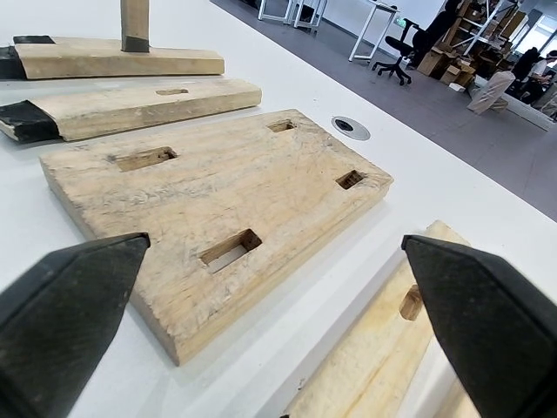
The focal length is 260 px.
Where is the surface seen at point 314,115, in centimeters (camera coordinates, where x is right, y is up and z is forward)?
(5.0, 14.7, 35.8)

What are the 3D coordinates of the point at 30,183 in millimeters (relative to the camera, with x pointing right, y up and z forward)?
(-152, 25, 161)

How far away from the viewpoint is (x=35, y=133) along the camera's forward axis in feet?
0.580

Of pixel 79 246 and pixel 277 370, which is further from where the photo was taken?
pixel 277 370

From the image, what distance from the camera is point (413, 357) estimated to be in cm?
13.6

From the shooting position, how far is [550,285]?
255 millimetres

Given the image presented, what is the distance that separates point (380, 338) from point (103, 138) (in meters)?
0.238

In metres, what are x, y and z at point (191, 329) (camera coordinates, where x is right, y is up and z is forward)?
(-0.037, -0.045, 0.113)

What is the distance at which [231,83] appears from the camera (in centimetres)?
30.4

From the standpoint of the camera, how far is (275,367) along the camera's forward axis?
0.131 m

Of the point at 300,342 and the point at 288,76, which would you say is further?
the point at 288,76

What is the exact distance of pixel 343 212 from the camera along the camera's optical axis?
0.195 m

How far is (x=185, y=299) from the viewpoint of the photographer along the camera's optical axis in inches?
4.77

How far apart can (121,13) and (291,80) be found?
0.240 m

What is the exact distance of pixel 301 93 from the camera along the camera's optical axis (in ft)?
1.301

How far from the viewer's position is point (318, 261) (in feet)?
0.611

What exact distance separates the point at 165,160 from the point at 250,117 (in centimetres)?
9.9

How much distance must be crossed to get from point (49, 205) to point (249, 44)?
1.518 feet

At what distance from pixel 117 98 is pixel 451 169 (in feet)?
1.328

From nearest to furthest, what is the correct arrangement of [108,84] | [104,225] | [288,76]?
[104,225], [108,84], [288,76]

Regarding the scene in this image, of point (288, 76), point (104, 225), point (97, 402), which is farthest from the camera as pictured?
point (288, 76)

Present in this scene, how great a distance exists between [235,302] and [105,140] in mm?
172

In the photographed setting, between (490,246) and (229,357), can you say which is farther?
(490,246)
